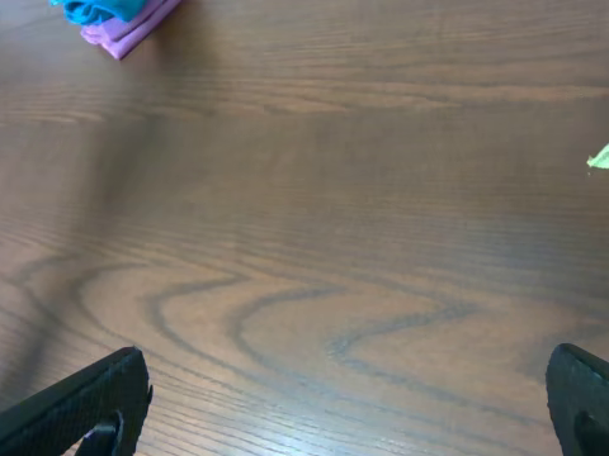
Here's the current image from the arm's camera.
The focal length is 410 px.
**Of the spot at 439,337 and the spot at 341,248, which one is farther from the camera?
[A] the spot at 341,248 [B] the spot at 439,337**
A

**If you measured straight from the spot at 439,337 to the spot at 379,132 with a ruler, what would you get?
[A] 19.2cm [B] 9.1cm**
A

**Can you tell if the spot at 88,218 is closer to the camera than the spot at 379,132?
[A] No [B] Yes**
A

